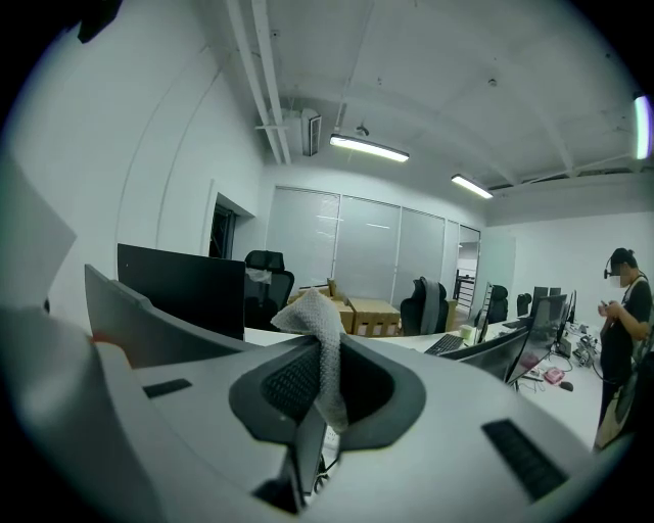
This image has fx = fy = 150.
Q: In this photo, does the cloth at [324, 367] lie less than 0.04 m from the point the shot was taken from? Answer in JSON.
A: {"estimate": false}
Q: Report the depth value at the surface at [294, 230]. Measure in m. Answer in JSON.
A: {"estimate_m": 2.62}
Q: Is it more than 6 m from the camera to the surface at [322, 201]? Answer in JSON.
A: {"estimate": false}
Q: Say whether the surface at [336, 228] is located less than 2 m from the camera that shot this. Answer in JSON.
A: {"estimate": false}
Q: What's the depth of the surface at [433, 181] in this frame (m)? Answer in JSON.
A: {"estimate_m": 2.85}
